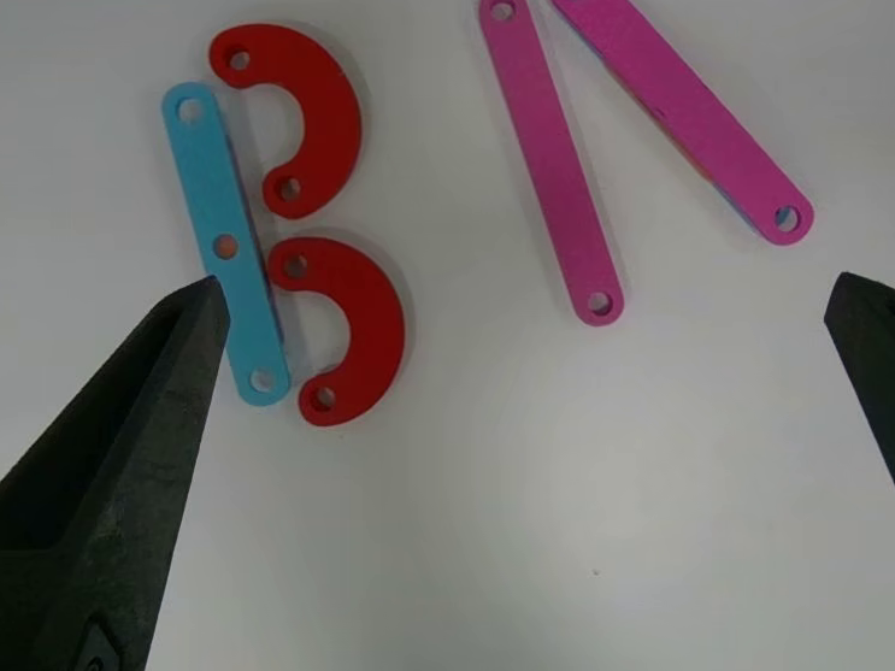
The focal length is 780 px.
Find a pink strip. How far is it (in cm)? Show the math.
Position in the image: (639, 56)
Edge pixels: (657, 122), (702, 82)
Size in pixels = √((702 - 657)² + (122 - 82)²) = 60 px
True size ≈ 2.1 cm
Depth = focal length × true size / size in pixels = 780 × 2.1 / 60 = 27.3 cm
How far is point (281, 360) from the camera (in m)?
0.287
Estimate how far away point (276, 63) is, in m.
0.282
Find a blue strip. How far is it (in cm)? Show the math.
Position in the image: (194, 118)
Edge pixels: (184, 83), (270, 404)
Size in pixels = √((270 - 184)² + (404 - 83)²) = 332 px
True size ≈ 12.0 cm
Depth = focal length × true size / size in pixels = 780 × 12.0 / 332 = 28.2 cm
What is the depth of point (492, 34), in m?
0.281
